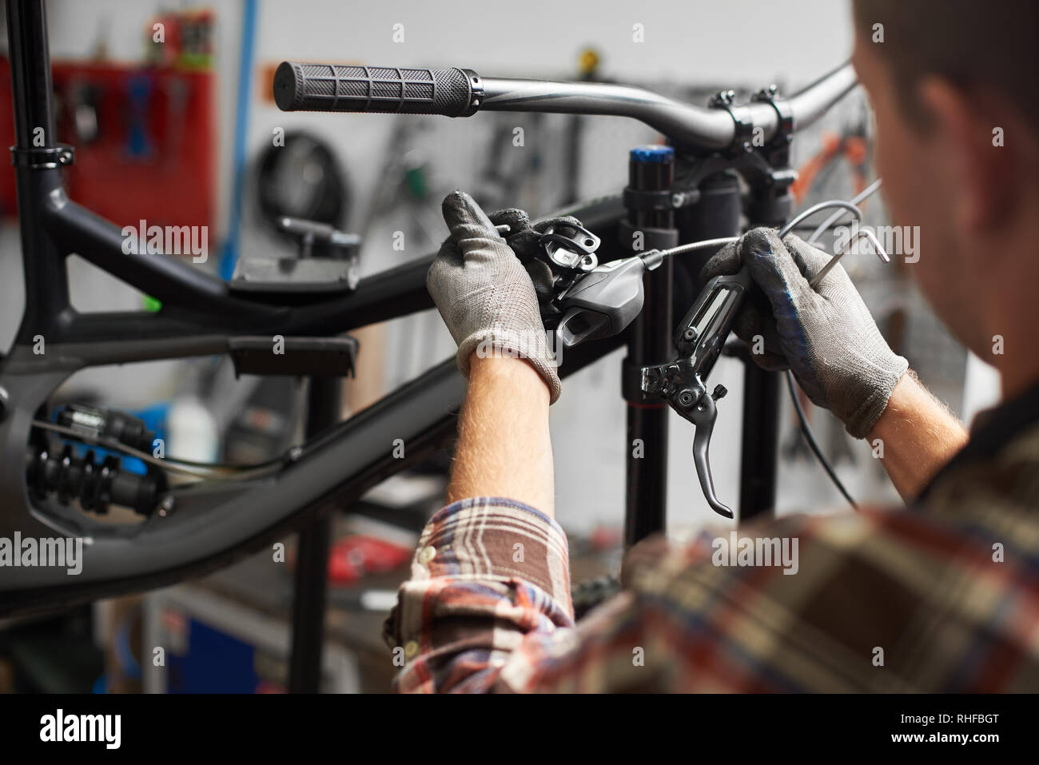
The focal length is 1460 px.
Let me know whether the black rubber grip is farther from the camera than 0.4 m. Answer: Yes.
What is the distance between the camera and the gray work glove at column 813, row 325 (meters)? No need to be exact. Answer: 1.00 m.
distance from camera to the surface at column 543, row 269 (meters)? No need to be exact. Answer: 0.97 m.
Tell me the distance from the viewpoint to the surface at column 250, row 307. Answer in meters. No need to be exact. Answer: 1.13 m.
